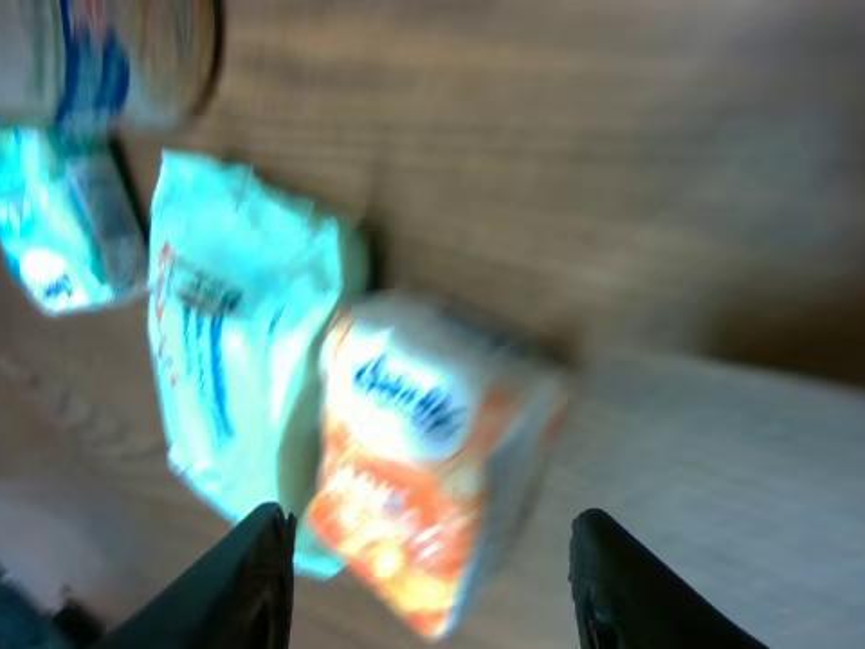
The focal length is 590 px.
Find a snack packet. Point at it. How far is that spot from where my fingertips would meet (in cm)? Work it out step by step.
Where the fingertips would meet: at (446, 537), depth ≈ 9.5 cm
Snack packet: at (442, 399), depth ≈ 11.9 cm
Ahead = object depth - fingertip depth = 11.9 - 9.5 = 2.4 cm
Right of the fingertips ≈ -0.1 cm
Down from the fingertips ≈ -1.9 cm
Total distance = √(ahead² + right² + down²) = √(2.4² + (-0.1)² + (-1.9)²) = 3.1 cm
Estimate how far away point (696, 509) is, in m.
0.125
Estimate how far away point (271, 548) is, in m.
0.084
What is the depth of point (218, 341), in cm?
14.9
